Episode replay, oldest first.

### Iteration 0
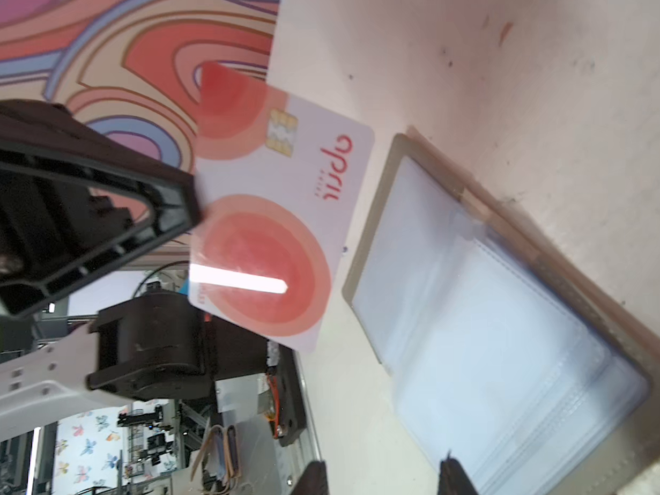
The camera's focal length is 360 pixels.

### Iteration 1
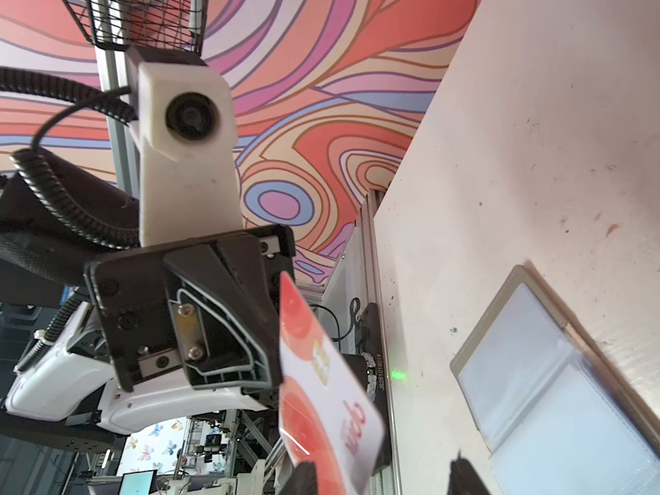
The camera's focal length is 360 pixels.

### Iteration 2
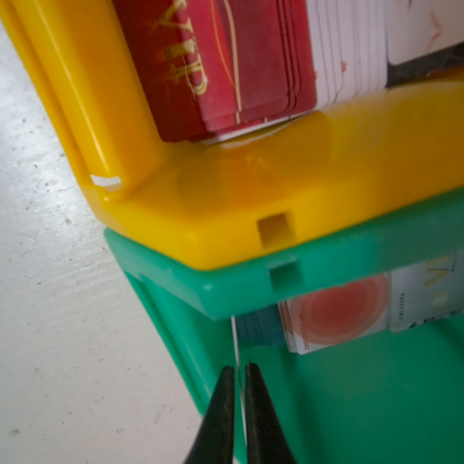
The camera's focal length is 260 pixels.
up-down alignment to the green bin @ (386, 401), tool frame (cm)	down 4
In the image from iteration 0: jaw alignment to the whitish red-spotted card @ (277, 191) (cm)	left 3, then up 6
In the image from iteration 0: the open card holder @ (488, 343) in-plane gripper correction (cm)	right 4, then up 1
